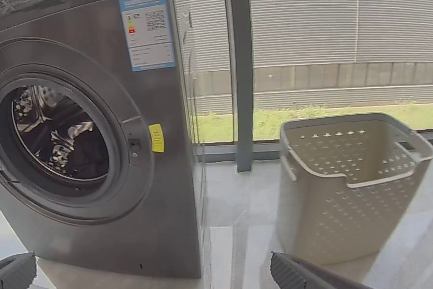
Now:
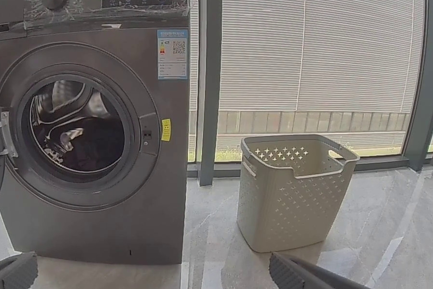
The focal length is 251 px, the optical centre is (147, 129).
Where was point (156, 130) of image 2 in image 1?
[144, 138]
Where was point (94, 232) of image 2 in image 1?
[100, 244]
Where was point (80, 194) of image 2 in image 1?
[76, 208]
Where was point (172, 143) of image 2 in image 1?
[167, 151]
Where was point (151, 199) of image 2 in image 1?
[154, 216]
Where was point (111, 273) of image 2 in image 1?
[124, 283]
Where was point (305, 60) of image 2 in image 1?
[362, 10]
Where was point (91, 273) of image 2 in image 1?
[103, 283]
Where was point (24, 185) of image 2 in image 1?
[19, 197]
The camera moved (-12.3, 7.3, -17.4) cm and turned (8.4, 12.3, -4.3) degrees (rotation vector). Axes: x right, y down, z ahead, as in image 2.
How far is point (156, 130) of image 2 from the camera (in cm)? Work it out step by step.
In image 1: (144, 138)
Lens distortion: small
With the camera's turn undone = (144, 138) rotated by (-8.4, -12.3, 4.3) degrees = (86, 174)
Parallax in x = 86 - 156 = -70 px
Pixels from centre = 86 - 147 = -61 px
Depth = (focal length * move right - pixels from centre * move ahead) / parallax = (251 * (-12.3) - (-61) * (-17.4)) / (-70) = (-3087.3 - 1061.4) / (-70) = -4148.7 / (-70) = 59.3 cm
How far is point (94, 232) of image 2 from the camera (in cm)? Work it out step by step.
In image 1: (100, 244)
Lens distortion: too large to triangulate
Depth by eye ≈ 71.1 cm
